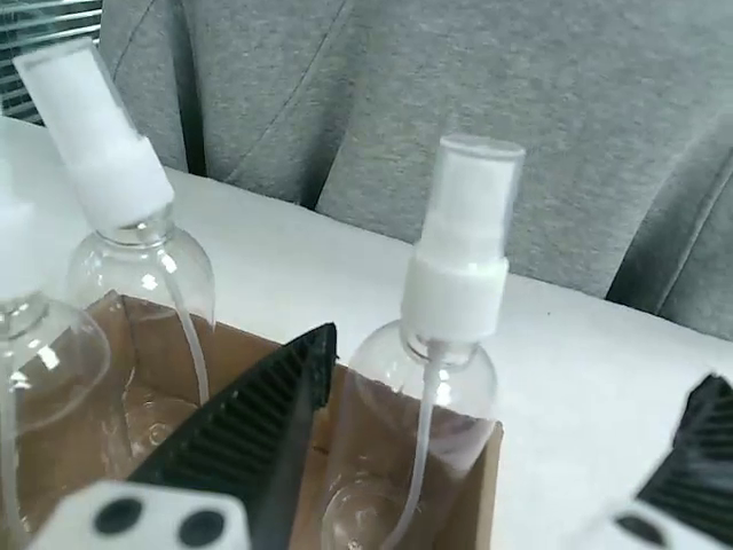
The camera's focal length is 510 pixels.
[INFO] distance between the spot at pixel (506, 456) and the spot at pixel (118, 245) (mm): 204
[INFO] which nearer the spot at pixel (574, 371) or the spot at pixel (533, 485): spot at pixel (533, 485)
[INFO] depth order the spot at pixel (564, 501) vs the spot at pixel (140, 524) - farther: spot at pixel (564, 501)
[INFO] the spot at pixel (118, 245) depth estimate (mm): 144
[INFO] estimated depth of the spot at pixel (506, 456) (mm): 259
